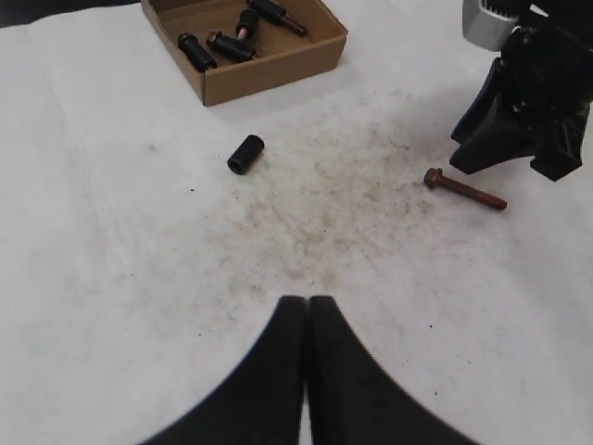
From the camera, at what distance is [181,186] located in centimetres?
37.0

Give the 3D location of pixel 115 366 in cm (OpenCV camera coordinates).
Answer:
(-11.4, 10.3, 28.9)

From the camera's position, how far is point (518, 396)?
0.321m

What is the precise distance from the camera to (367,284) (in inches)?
13.77

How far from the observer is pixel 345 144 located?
16.76 inches

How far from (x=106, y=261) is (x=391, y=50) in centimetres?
37.3

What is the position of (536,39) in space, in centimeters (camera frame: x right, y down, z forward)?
(15.2, -10.4, 29.4)

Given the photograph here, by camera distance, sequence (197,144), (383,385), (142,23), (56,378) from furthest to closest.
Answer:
(142,23)
(197,144)
(56,378)
(383,385)

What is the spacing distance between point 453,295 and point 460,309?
1.1 cm

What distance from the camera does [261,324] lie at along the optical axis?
31.9cm

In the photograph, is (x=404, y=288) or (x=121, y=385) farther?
(x=404, y=288)

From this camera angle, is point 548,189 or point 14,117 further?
point 548,189

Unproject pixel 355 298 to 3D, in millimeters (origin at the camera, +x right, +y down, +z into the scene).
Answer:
(43, 72, 341)

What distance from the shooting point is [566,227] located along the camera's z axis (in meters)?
0.413

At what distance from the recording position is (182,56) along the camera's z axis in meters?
0.417

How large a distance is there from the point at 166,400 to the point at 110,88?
0.901ft

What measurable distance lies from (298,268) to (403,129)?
18.9 centimetres

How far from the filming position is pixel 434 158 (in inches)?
17.08

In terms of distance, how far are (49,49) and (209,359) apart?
0.327 m

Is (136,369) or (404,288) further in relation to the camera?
(404,288)

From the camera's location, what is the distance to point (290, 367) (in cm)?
8.2

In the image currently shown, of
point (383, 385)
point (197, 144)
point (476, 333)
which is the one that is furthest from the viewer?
point (197, 144)

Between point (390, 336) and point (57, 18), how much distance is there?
0.431m
